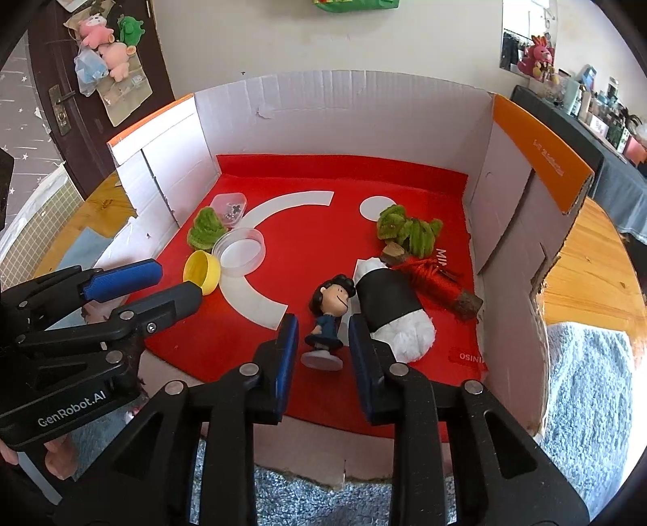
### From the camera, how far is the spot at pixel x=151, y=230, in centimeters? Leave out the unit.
18.8

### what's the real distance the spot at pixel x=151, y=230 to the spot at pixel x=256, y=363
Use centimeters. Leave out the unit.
18.1

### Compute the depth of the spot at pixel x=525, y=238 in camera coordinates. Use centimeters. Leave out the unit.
10.0

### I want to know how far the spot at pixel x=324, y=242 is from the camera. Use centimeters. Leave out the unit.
18.7

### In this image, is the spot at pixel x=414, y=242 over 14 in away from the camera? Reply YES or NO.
NO

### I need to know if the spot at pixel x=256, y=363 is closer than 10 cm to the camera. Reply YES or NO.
YES

